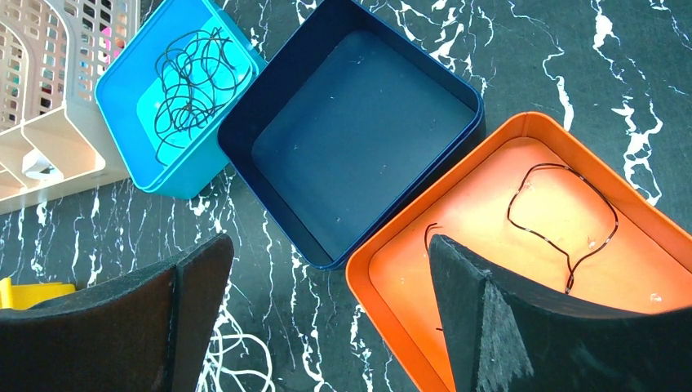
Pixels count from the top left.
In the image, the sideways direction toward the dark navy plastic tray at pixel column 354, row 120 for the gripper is right.
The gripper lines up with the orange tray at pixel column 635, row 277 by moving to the right.
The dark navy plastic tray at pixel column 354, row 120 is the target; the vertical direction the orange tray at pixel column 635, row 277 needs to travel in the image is up.
